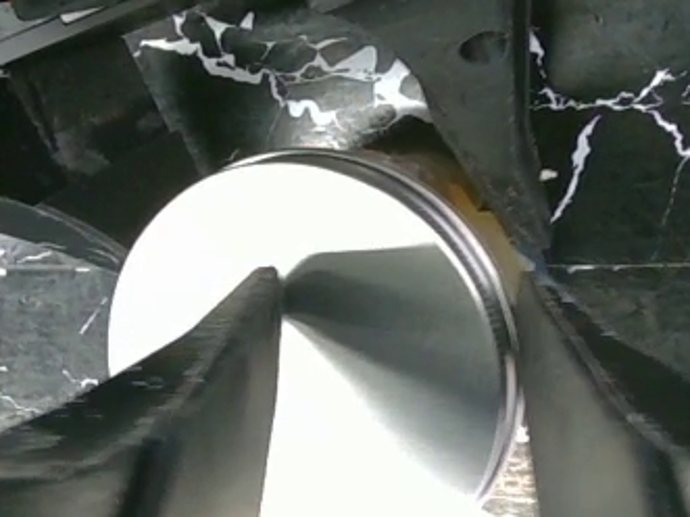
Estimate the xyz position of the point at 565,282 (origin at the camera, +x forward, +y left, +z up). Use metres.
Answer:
(0.205, -0.056, -0.006)

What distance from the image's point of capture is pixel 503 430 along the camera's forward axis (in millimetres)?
143

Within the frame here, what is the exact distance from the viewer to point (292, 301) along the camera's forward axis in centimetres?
15.3

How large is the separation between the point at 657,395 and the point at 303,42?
0.496 feet

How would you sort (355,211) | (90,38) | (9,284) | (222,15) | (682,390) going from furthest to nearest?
(9,284), (222,15), (90,38), (355,211), (682,390)

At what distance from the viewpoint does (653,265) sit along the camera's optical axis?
0.198 m

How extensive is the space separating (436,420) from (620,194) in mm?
84

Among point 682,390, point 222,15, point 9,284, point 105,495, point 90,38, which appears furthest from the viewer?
point 9,284

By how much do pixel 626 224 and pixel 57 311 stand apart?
0.550 feet

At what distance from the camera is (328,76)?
21.3 cm

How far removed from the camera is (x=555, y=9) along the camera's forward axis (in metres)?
0.192

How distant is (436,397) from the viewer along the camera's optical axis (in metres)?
0.146

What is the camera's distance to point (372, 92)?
21.1cm

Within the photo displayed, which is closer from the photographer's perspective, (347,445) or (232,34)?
(347,445)

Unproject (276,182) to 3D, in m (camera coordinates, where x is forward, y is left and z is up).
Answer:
(0.150, 0.012, 0.014)

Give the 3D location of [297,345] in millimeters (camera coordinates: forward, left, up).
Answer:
(154, 9, -16)

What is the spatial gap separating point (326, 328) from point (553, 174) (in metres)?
0.081

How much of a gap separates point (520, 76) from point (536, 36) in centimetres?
5.1

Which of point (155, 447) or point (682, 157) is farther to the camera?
point (682, 157)

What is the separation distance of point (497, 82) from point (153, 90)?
0.404 ft

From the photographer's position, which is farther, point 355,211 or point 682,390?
point 355,211

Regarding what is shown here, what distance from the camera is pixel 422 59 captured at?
0.129 metres

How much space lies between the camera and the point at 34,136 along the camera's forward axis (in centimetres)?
16.5
